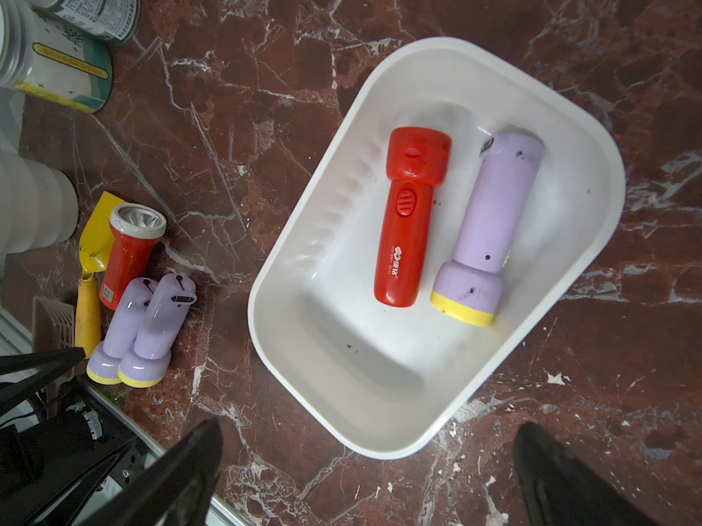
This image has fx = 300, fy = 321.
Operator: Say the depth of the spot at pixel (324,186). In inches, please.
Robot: approximately 8.5 in
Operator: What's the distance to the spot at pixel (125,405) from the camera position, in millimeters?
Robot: approximately 410 mm
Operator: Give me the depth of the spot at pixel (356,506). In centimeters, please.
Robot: approximately 29.4 cm
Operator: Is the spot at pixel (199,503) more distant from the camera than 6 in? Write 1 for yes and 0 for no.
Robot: 0
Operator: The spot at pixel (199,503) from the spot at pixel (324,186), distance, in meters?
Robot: approximately 0.175 m
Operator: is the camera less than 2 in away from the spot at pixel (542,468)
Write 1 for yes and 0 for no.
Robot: 0
